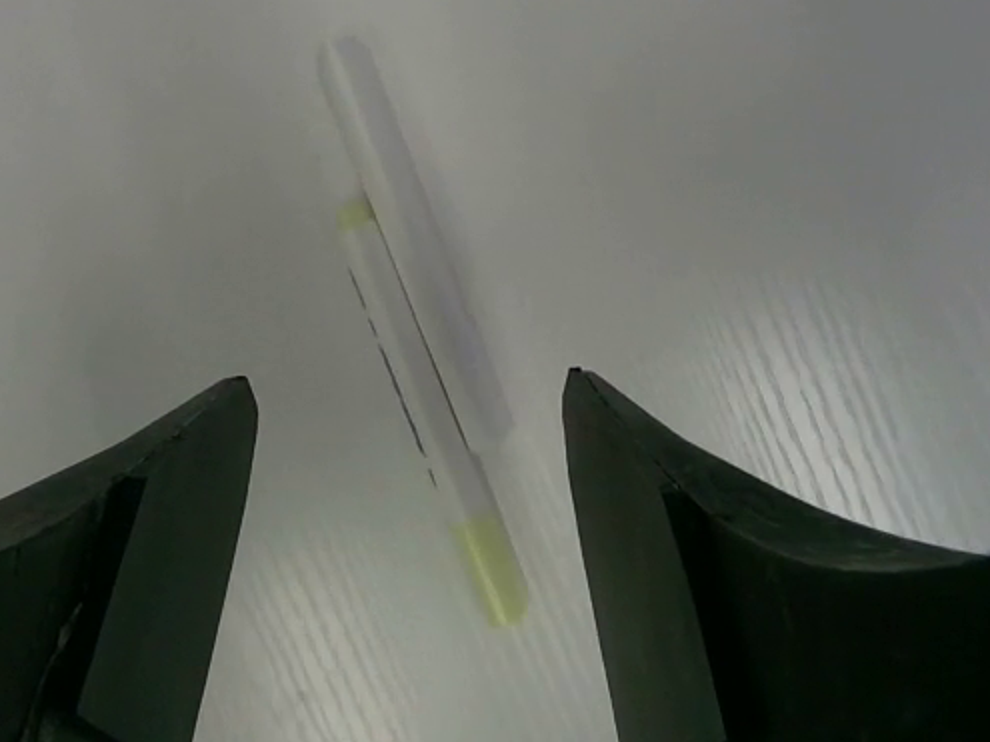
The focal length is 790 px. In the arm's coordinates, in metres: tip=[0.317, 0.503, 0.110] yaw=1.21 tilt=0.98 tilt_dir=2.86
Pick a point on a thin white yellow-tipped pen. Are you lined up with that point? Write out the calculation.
Thin white yellow-tipped pen: at (417, 333)
Where the gripper would land if it went straight down: (451, 382)
Gap right in the picture ≈ -0.009 m
Gap up in the picture ≈ 0.014 m
Picture right, in the arm's axes = (cos(yaw), sin(yaw)) = (cos(1.21), sin(1.21)) = (0.353, 0.936)
Picture up, in the arm's axes = (-sin(yaw), cos(yaw)) = (-0.936, 0.353)
Move = gap right × picture right + gap up × picture up = -0.009 × (0.353, 0.936) + 0.014 × (-0.936, 0.353) = (-0.016, -0.003) m
New position = tip + move = (0.317, 0.503) + (-0.016, -0.003) = (0.301, 0.500) m
Length of the move = √((-0.016)² + (-0.003)²) = 0.016 m
Lined up (within 0.02 m)? 0.016 < 0.02, so yes
